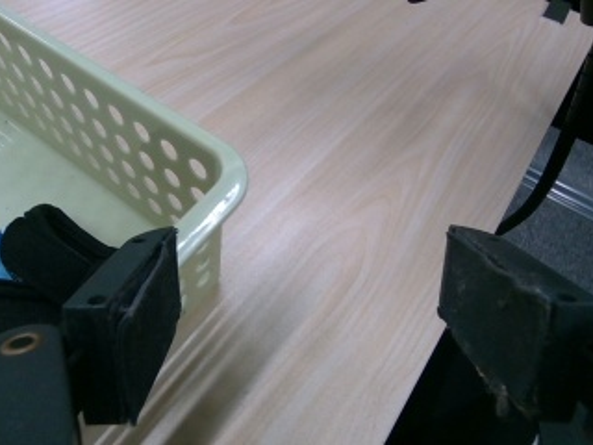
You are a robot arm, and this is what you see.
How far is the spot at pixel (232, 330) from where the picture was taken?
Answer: Approx. 18.7 cm.
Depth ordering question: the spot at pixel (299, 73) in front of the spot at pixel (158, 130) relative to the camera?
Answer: No.
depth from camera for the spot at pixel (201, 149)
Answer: Approx. 14.1 cm.
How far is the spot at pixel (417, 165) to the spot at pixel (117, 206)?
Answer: Approx. 18.6 cm.
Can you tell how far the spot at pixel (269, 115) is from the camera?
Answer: Approx. 27.7 cm.
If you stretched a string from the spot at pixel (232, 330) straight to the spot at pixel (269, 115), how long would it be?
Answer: Approx. 15.3 cm.
